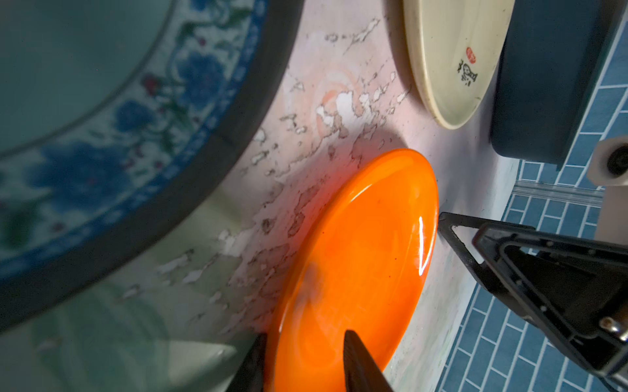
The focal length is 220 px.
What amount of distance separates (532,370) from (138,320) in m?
0.897

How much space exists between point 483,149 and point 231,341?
34.1 centimetres

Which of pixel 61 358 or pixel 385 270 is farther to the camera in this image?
pixel 385 270

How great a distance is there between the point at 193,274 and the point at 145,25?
59mm

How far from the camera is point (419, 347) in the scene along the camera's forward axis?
1.066ft

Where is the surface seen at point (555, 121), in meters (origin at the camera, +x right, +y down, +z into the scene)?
(0.254, -0.082, 0.226)

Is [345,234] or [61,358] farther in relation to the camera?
[345,234]

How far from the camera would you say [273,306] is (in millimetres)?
95

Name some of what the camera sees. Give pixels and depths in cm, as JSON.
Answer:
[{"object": "orange plate", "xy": [360, 244], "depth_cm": 12.0}, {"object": "countertop", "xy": [306, 102], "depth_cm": 7.9}]

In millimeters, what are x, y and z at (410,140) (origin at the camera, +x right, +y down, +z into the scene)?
(65, -39, 140)

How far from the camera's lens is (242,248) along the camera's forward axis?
0.077 meters

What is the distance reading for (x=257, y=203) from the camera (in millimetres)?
75

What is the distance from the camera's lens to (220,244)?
0.070 meters

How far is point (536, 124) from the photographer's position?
0.786ft

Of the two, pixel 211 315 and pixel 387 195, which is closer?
pixel 211 315

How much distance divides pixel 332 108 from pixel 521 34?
0.257m

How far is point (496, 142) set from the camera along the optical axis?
0.927ft

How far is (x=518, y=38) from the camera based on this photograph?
8.36 inches
